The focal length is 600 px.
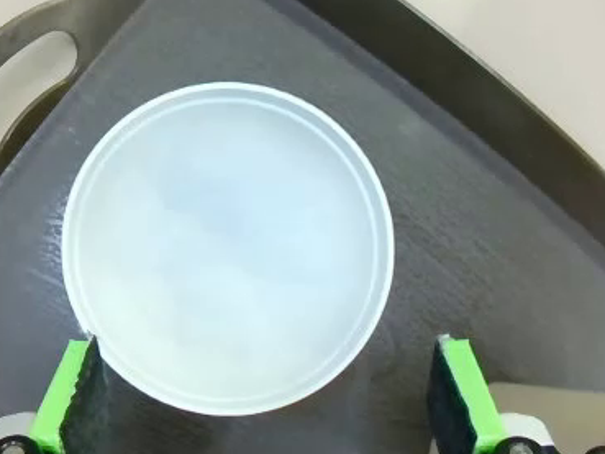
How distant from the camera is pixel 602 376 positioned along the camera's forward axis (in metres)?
0.278

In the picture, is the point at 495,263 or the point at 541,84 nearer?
the point at 495,263

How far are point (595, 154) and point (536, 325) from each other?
0.332 ft

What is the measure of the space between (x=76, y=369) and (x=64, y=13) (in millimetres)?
164

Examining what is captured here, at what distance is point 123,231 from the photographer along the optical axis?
207 millimetres

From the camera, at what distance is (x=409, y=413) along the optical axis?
0.253 metres

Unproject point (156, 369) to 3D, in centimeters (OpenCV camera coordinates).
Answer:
(-4.9, 4.9, 19.3)

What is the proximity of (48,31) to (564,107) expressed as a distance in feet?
0.849

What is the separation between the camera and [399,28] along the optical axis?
0.259m

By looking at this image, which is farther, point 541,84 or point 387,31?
point 541,84

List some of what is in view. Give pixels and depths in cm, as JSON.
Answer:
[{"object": "white-grey bowl", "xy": [228, 266], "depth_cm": 22.9}, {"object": "dark woven mat", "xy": [499, 266], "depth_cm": 27.0}]

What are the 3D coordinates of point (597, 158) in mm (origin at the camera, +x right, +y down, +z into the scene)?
(162, -36, 297)

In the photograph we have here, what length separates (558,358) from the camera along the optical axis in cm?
27.2

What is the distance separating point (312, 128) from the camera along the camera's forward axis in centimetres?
20.6

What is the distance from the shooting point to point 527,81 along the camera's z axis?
0.293 m

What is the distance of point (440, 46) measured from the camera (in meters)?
0.256

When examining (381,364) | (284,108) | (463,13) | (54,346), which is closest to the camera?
(284,108)

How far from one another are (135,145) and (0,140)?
85 millimetres
